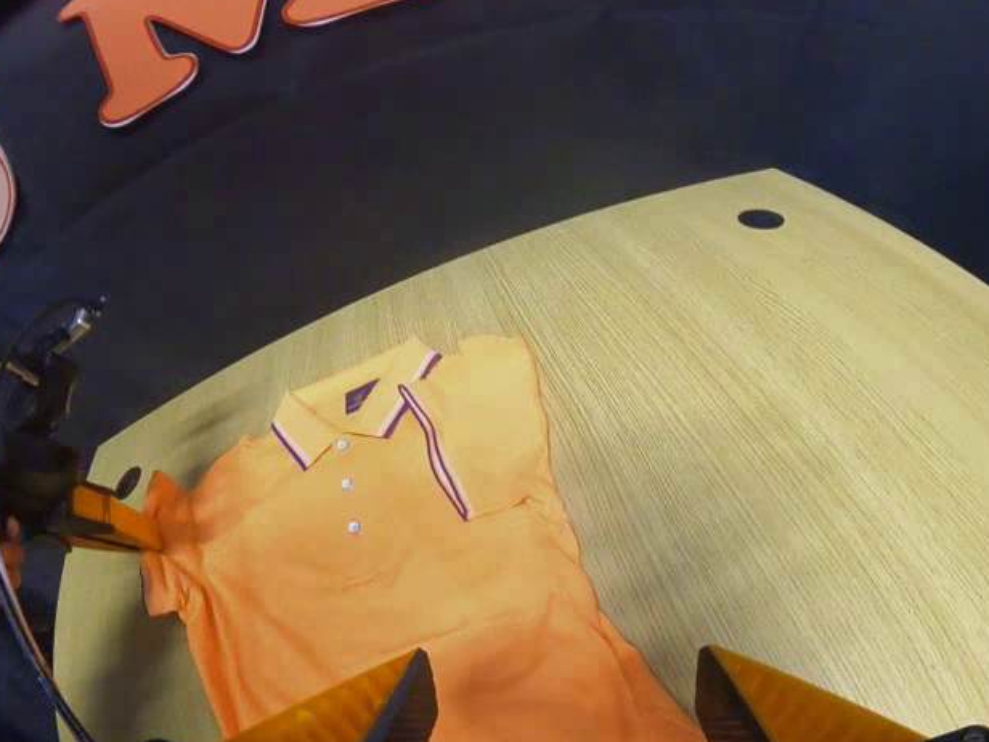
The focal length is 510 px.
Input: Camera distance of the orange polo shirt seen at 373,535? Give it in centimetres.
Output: I'd estimate 33.4 cm.
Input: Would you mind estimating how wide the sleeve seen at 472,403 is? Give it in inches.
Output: Maybe 3.6 in.
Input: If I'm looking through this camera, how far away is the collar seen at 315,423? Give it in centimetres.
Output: Close to 42.8 cm.
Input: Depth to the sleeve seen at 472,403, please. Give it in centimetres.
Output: Around 39.4 cm.
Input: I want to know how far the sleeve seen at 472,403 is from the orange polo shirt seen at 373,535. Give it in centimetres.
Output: That's roughly 13.7 cm.
